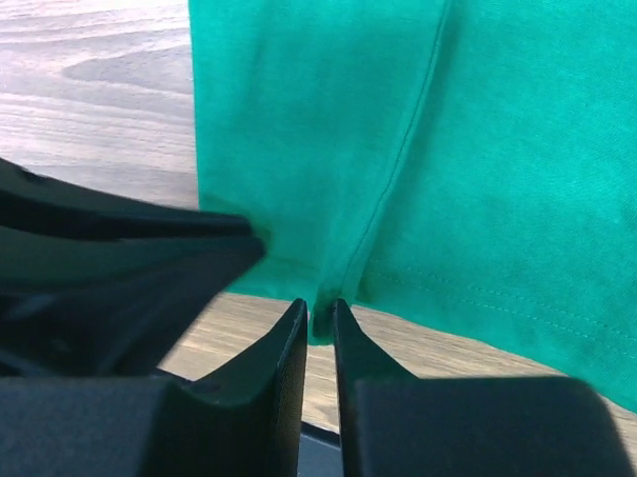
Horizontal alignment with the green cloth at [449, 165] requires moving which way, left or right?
right
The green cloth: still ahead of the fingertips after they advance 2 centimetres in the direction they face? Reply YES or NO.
YES
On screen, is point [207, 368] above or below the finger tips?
below
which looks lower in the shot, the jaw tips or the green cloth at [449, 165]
the jaw tips
